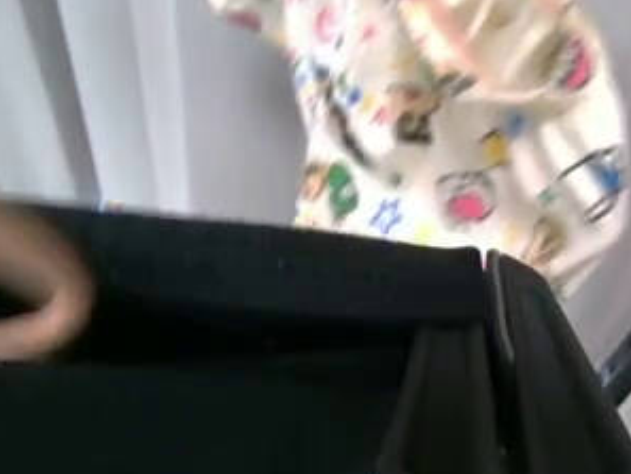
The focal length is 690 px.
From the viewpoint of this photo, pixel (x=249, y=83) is 89.3 cm away.
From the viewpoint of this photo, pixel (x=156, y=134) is 101.2 cm away.
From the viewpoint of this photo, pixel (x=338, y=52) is 46.9 cm away.
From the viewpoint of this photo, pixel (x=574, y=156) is 29.2 cm away.
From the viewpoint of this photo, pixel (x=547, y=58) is 30.8 cm away.
